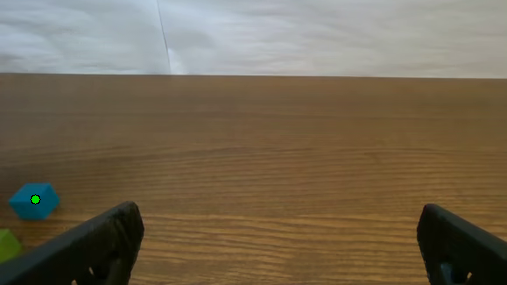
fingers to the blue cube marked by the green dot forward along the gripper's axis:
0.15 m
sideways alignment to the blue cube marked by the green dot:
0.25 m to the left
